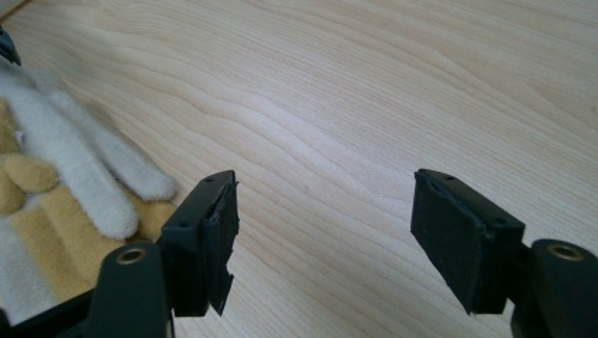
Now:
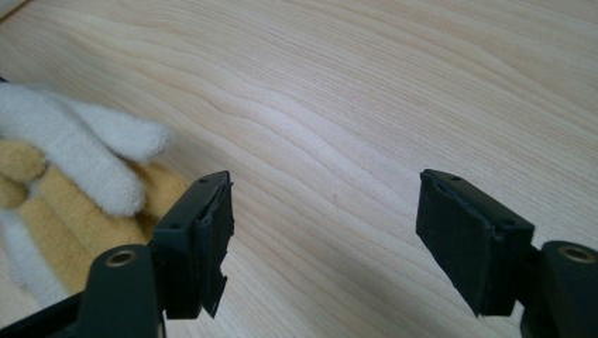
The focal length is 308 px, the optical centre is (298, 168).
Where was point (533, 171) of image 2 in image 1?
[479, 160]
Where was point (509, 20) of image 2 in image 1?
[463, 26]
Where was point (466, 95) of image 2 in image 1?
[423, 94]
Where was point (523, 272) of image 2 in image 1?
on the gripper
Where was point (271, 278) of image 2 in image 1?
[249, 260]
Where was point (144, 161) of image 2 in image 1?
moved
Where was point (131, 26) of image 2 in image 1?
[118, 33]
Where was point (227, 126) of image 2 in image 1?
[209, 125]
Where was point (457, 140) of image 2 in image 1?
[415, 134]
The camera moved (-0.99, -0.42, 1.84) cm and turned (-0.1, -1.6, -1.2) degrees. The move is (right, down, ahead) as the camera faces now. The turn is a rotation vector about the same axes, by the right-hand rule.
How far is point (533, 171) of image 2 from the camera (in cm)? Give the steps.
Same point in image 1: (479, 160)
Lens distortion: small
With the camera's turn undone = (479, 160) rotated by (0.1, 1.6, 1.2) degrees = (491, 163)
Parallax in x = 491 − 533 = -42 px
Pixels from centre = 491 − 298 = 193 px
Depth = (focal length × move right − pixels from centre × move ahead) ÷ parallax = (308 × (-0.99) − 193 × 1.84) ÷ (-42) = (-304.92 − 355.12) ÷ (-42) = -660.04 ÷ (-42) = 15.7 cm
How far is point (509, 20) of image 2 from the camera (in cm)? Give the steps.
Same point in image 1: (463, 26)
Lens distortion: small
With the camera's turn undone = (463, 26) rotated by (0.1, 1.6, 1.2) degrees = (477, 27)
Parallax in x = 477 − 509 = -32 px
Pixels from centre = 477 − 298 = 179 px
Depth = (focal length × move right − pixels from centre × move ahead) ÷ parallax = (308 × (-0.99) − 179 × 1.84) ÷ (-32) = (-304.92 − 329.36) ÷ (-32) = -634.28 ÷ (-32) = 19.8 cm
